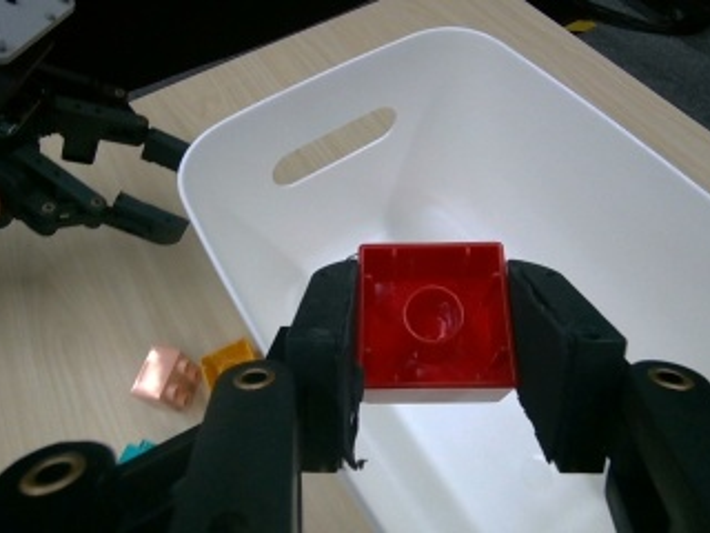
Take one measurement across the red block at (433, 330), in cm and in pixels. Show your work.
True size ≈ 2.9 cm
Endpoints: (427, 245), (438, 389)
Apparent size = √((438 - 427)² + (389 - 245)²) = 144 px
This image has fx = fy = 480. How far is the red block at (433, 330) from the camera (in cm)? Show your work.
Depth = focal length · true size / apparent size = 480 · 2.9 / 144 = 9.7 cm
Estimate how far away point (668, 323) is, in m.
0.249
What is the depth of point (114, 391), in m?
0.311
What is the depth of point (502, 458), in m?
0.285
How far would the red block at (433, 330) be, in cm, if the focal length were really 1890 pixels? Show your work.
Depth = focal length · true size / apparent size = 1890 · 2.9 / 144 = 38.1 cm
